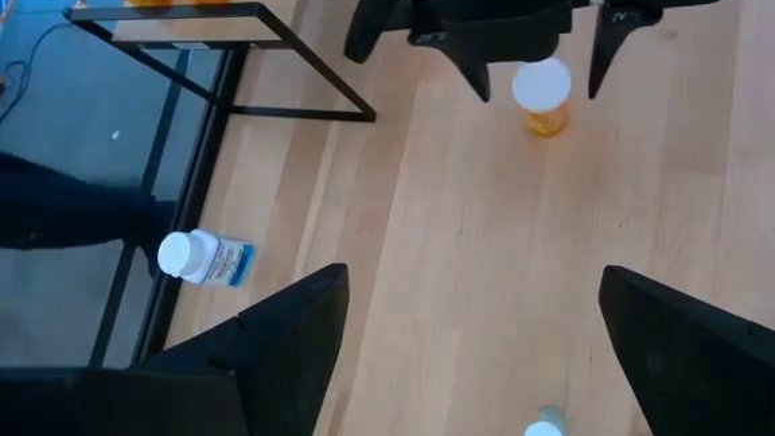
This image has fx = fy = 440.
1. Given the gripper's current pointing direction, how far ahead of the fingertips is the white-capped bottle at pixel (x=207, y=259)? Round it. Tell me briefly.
0.28 metres from the fingertips.
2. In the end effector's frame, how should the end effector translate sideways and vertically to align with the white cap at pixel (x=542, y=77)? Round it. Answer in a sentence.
The in-plane displacement from the gripper axis to the white cap at pixel (x=542, y=77) amounts to 0.07 metres to the right and 0.04 metres up.
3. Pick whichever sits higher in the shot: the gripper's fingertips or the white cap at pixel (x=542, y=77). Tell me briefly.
The white cap at pixel (x=542, y=77) is higher in the shot.
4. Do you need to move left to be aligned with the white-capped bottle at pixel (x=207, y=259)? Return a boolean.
true
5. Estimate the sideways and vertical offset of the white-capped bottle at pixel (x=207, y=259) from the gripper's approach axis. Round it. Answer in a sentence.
It's 0.23 metres to the left and 0.13 metres down.
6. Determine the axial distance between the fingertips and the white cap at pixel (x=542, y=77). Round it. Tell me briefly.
0.26 metres forward.
